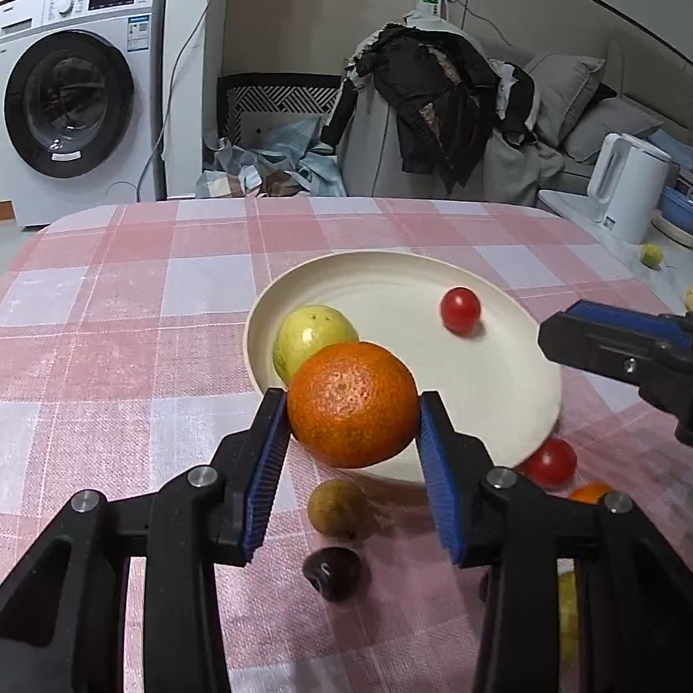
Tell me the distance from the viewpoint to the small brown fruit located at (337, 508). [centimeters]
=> Approx. 18.3 cm.
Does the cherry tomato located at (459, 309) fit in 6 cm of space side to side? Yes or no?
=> Yes.
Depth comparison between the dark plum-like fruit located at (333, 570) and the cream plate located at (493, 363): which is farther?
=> The cream plate.
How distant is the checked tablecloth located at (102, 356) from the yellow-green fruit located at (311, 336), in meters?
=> Approx. 0.172 m.
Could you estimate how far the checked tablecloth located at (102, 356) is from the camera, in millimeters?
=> Approx. 264 mm.
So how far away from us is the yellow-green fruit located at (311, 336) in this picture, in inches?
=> Approx. 9.4 in.
